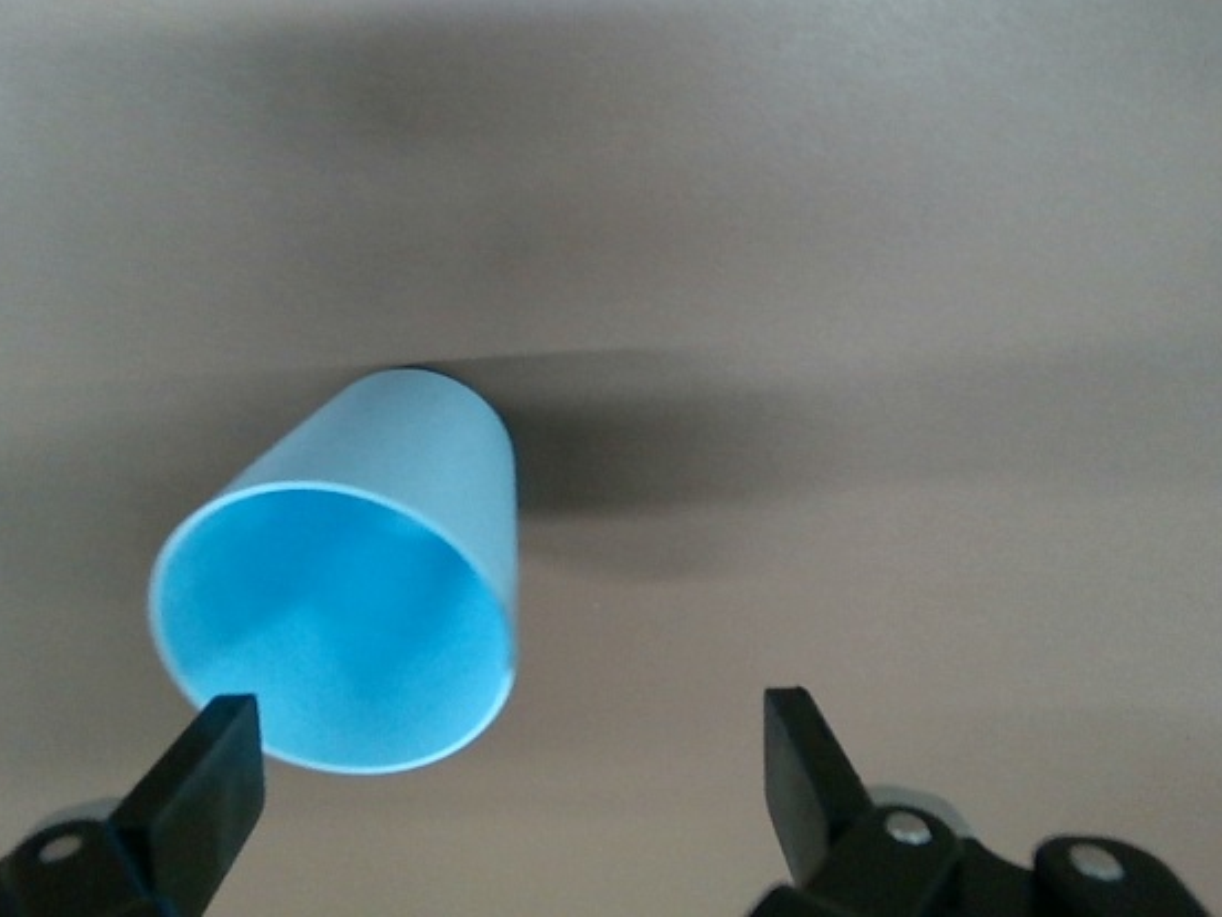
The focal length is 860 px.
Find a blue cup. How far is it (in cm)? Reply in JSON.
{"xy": [342, 585], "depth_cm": 24.0}
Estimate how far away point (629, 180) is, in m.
0.216
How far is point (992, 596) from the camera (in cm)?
26.2
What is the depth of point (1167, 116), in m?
0.201
